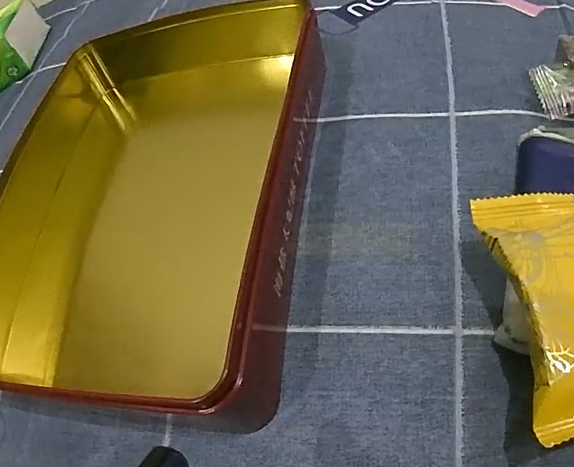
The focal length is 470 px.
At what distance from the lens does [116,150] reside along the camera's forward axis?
29.7 centimetres

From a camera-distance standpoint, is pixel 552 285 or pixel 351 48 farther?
pixel 351 48

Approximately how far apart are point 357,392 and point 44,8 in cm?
61.9

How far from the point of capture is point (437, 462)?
0.157 m

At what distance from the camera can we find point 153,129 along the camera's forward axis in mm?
297

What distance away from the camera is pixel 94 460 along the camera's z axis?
0.192 meters

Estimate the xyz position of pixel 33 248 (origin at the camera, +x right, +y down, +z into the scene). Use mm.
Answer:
(-162, 3, 268)

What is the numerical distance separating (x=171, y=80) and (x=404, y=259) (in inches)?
8.57

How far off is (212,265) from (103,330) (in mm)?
67

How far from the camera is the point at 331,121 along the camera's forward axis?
264 millimetres

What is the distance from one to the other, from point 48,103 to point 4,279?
0.383ft

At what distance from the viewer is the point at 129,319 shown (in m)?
0.227

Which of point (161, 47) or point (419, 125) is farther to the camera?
point (161, 47)

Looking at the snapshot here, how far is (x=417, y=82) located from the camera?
0.873 feet

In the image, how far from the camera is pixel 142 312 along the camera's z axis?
226 millimetres

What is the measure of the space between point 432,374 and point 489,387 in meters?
0.024

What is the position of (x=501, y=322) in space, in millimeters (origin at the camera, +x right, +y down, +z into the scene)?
(89, 36, 180)

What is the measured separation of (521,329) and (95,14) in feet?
1.634

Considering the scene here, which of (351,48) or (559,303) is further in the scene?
(351,48)

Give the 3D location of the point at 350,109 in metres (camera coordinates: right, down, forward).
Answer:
(0.034, -0.072, 0.266)

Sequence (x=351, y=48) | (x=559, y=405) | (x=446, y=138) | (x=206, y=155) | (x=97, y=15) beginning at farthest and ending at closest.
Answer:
(x=97, y=15), (x=351, y=48), (x=206, y=155), (x=446, y=138), (x=559, y=405)

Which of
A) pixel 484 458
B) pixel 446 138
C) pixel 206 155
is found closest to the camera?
pixel 484 458

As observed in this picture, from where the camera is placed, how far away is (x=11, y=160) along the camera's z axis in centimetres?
25.3
